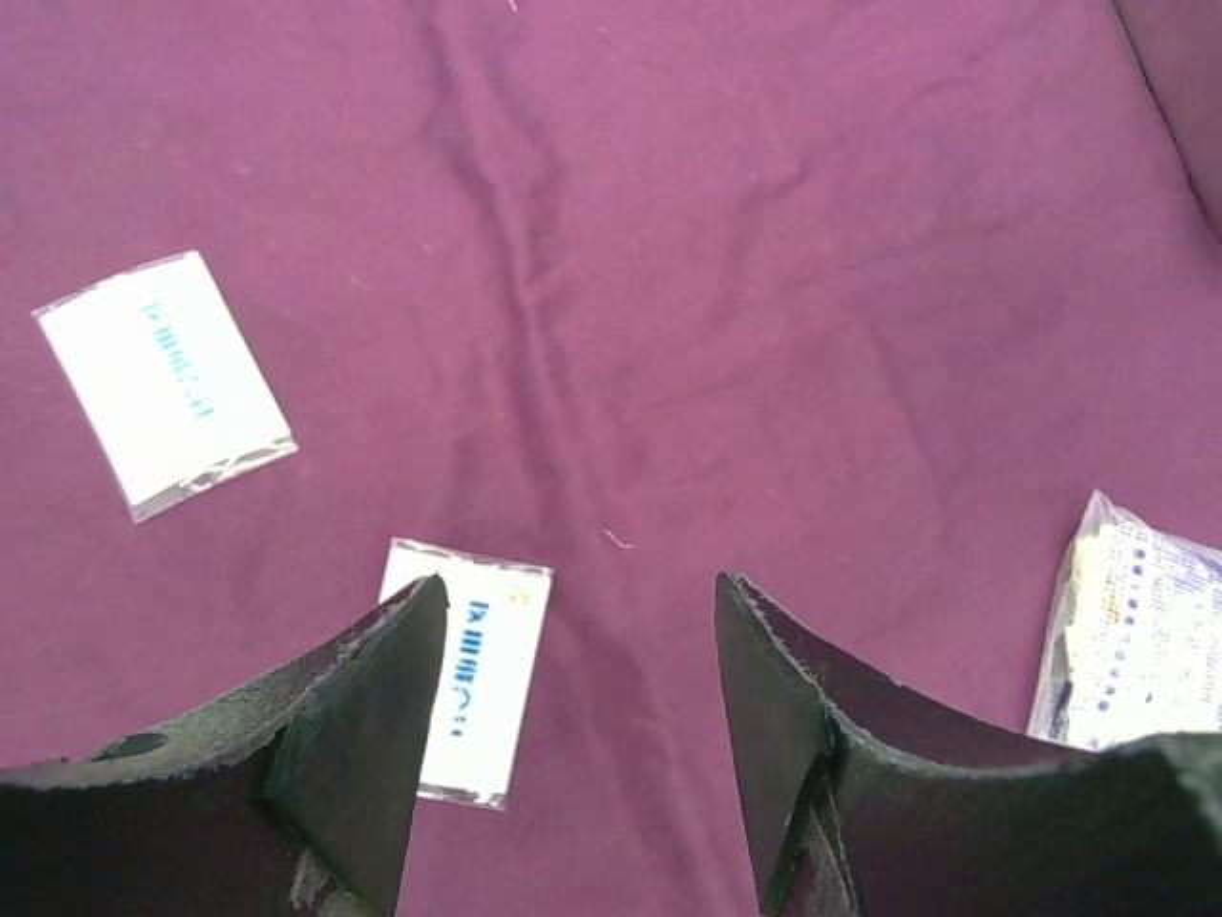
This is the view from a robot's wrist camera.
Prompt: Roughly where is the labelled packet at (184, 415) relative to the camera, in cm? Use x right, y down, z forward for the axes and give x, y, z.
Response: -13.1, -1.5, 22.1

